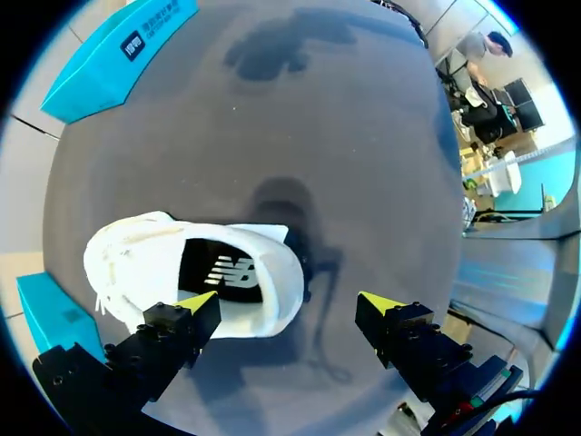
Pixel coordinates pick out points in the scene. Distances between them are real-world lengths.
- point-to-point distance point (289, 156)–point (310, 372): 11.5 in
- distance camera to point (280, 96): 8.7 in
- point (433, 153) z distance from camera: 9.3 in
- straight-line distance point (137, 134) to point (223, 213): 7.9 in
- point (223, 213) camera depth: 8.3 in
